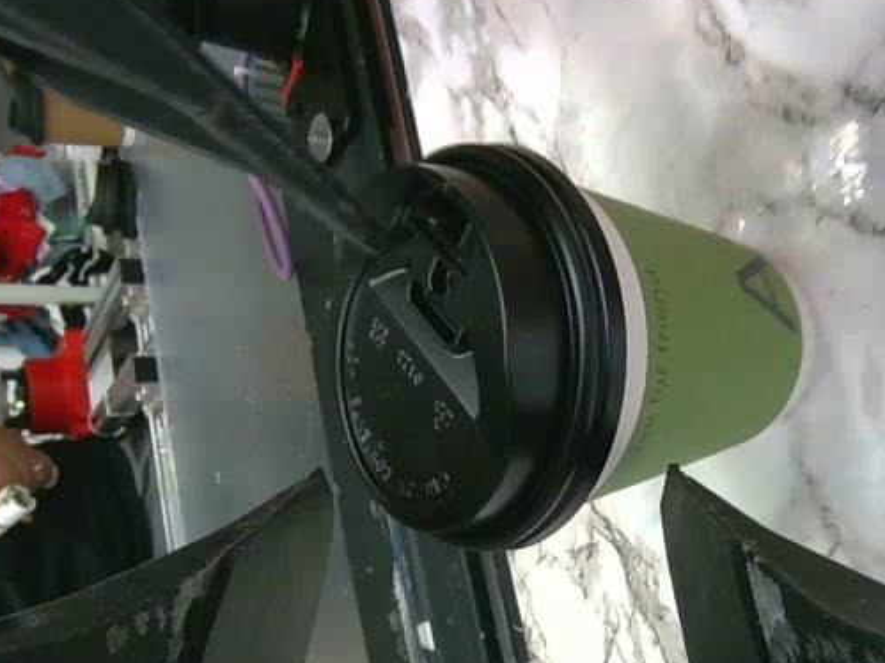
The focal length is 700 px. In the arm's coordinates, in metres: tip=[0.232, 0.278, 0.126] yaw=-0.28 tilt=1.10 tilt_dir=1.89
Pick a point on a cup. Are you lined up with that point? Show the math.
Cup: at (556, 343)
Going straight down, the gripper lands at: (494, 496)
Offset right in the image ~ 0.025 m
Offset up in the image ~ 0.032 m
Image right, in the arm's axes = (cos(yaw), sin(yaw)) = (cos(-0.28), sin(-0.28)) = (0.961, -0.276)
Image up, in the arm's axes = (-sin(yaw), cos(yaw)) = (0.276, 0.961)
Move = offset right * image right + offset up * image up = 0.025 * (0.961, -0.276) + 0.032 * (0.276, 0.961) = (0.033, 0.024) m
Target = tip + move = (0.232, 0.278) + (0.033, 0.024) = (0.265, 0.302) m
Length of the move = sqrt(0.033**2 + 0.024**2) = 0.041 m
Lined up (within 0.02 m)? 0.041 >= 0.02, so no
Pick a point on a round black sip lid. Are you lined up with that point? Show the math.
Round black sip lid: at (479, 382)
Going straight down, the gripper lands at: (494, 496)
Offset right in the image ~ 0.012 m, after correcting for the viewing angle (in raw pixels, the point is left of the landing spot)
Offset up in the image ~ 0.025 m
Image right, in the arm's axes = (cos(yaw), sin(yaw)) = (cos(-0.28), sin(-0.28)) = (0.961, -0.276)
Image up, in the arm's axes = (-sin(yaw), cos(yaw)) = (0.276, 0.961)
Move = offset right * image right + offset up * image up = 0.012 * (0.961, -0.276) + 0.025 * (0.276, 0.961) = (0.018, 0.021) m
Target = tip + move = (0.232, 0.278) + (0.018, 0.021) = (0.250, 0.299) m
Length of the move = sqrt(0.018**2 + 0.021**2) = 0.028 m
Lined up (within 0.02 m)? 0.028 >= 0.02, so no
